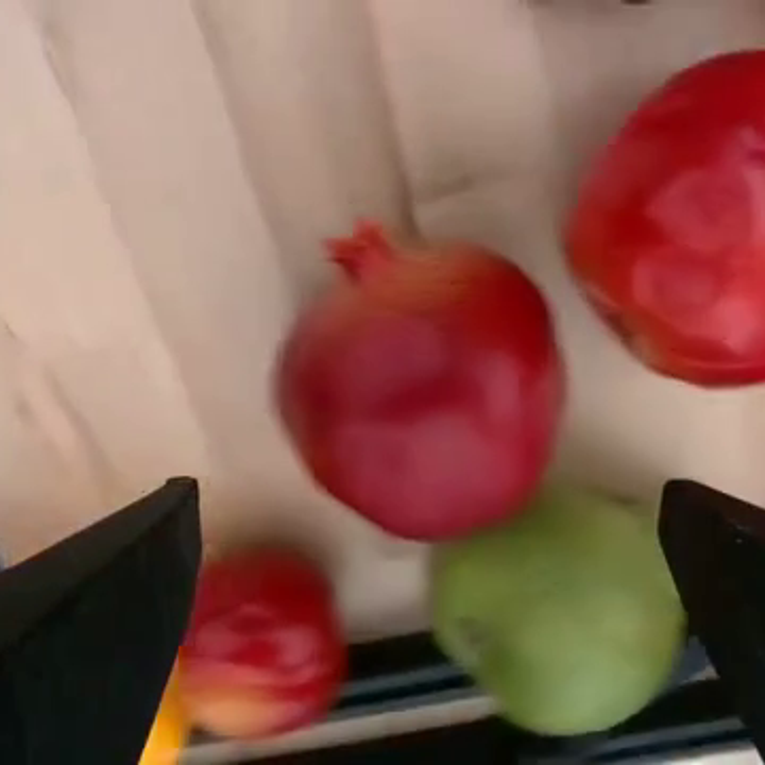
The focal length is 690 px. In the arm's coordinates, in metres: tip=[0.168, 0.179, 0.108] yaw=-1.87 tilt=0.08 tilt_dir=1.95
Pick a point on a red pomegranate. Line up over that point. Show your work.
Red pomegranate: at (421, 387)
Spot straight below the gripper: (440, 391)
Gap right in the picture ≈ -0.004 m
Gap up in the picture ≈ 0.001 m
Picture right, in the arm's axes = (cos(yaw), sin(yaw)) = (cos(-1.87), sin(-1.87)) = (-0.295, -0.956)
Picture up, in the arm's axes = (-sin(yaw), cos(yaw)) = (0.956, -0.295)
Move = gap right × picture right + gap up × picture up = -0.004 × (-0.295, -0.956) + 0.001 × (0.956, -0.295) = (0.002, 0.004) m
New position = tip + move = (0.168, 0.179) + (0.002, 0.004) = (0.170, 0.183) m
Distance to move = √(0.002² + 0.004²) = 0.004 m
Lined up before moving (within 0.02 m)? 0.004 < 0.02, so yes
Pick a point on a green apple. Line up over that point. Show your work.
Green apple: at (559, 613)
Spot straight below the gripper: (440, 391)
Gap right in the picture ≈ 0.035 m
Gap up in the picture ≈ -0.069 m
Picture right, in the arm's axes = (cos(yaw), sin(yaw)) = (cos(-1.87), sin(-1.87)) = (-0.295, -0.956)
Picture up, in the arm's axes = (-sin(yaw), cos(yaw)) = (0.956, -0.295)
Move = gap right × picture right + gap up × picture up = 0.035 × (-0.295, -0.956) + (-0.069) × (0.956, -0.295) = (-0.076, -0.013) m
New position = tip + move = (0.168, 0.179) + (-0.076, -0.013) = (0.092, 0.166) m
Distance to move = √((-0.076)² + (-0.013)²) = 0.077 m
Lined up before moving (within 0.02 m)? 0.077 ≥ 0.02, so no
